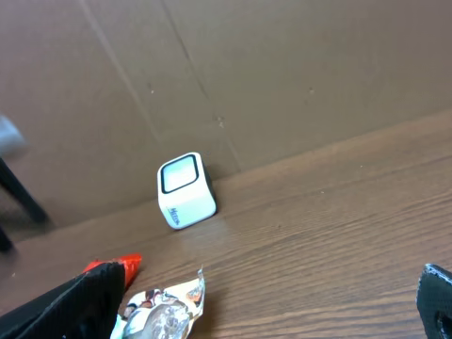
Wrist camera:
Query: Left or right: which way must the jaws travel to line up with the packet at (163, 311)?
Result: Left
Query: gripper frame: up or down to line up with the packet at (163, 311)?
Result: Down
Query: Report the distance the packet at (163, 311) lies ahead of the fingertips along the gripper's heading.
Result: 162 millimeters
